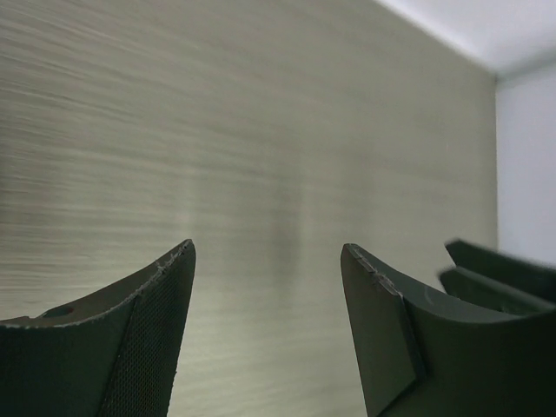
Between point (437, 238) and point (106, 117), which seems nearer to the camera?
point (106, 117)

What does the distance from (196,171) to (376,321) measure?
29.4 cm

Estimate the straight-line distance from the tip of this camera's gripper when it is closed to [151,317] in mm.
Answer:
65

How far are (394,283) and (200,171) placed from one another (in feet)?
0.97

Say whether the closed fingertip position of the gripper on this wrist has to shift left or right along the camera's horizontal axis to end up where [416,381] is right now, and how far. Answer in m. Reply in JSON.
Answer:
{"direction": "right", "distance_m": 0.034}

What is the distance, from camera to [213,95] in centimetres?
37.9

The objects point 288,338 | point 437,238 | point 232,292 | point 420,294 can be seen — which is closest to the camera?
point 420,294

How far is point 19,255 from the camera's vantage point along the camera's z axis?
0.904ft

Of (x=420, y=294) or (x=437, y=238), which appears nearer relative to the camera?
(x=420, y=294)

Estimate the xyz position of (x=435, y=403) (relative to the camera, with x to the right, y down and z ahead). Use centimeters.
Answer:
(3.3, 4.1, 7.1)

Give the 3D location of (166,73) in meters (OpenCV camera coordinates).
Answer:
(-0.117, -0.143, 0.353)

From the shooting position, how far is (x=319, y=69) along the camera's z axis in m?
0.47

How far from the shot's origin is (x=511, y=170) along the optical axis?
2.367ft

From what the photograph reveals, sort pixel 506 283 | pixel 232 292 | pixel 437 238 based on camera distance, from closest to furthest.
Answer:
pixel 506 283 < pixel 232 292 < pixel 437 238

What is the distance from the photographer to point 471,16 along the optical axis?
56.0 cm

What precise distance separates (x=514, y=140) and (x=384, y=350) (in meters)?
0.81

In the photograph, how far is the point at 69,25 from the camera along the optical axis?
0.31m

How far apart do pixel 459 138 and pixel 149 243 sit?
0.59m

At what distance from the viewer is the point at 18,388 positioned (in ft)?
0.16

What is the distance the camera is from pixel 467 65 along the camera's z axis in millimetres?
686

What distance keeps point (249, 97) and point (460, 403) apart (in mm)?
388

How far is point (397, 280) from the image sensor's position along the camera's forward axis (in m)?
0.10

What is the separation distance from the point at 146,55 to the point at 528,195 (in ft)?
2.43

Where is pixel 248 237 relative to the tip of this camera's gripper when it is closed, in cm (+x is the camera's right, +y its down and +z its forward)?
(-3.1, 1.3, 24.0)

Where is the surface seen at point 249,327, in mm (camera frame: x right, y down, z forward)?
(-33, 132, 382)

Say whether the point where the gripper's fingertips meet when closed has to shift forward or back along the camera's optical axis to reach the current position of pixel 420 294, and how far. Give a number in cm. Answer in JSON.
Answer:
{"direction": "back", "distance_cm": 6.0}

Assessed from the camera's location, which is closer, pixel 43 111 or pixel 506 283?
pixel 506 283
